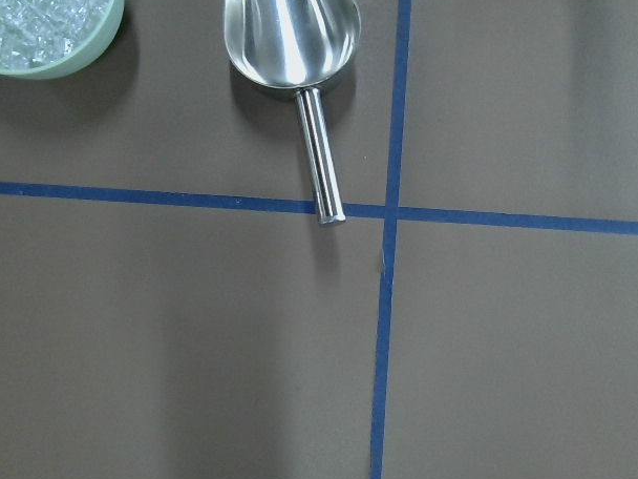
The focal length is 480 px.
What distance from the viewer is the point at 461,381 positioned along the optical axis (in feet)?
1.202

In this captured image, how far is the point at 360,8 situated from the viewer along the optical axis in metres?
0.379

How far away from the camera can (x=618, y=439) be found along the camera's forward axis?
1.193 feet

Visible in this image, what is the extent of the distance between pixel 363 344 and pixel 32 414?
258mm

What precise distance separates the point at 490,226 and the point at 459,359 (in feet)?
0.342

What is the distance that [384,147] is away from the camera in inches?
14.73

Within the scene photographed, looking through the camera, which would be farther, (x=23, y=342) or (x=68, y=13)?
(x=23, y=342)

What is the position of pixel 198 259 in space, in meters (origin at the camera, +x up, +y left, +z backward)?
(-0.016, 0.092, -0.372)

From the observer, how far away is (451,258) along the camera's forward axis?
1.216 feet

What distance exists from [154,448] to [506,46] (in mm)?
409

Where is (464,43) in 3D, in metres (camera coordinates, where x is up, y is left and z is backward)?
(0.152, -0.113, -0.377)

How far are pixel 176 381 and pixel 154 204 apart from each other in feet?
0.448

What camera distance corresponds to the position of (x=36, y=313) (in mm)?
371

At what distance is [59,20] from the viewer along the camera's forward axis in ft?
1.123

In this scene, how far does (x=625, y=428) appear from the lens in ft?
1.194

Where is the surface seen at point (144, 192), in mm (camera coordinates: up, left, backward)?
(36, 135, -375)

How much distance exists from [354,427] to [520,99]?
0.282m

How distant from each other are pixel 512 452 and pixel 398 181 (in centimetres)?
22.1

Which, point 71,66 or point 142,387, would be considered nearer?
point 71,66

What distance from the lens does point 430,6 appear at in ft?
1.242
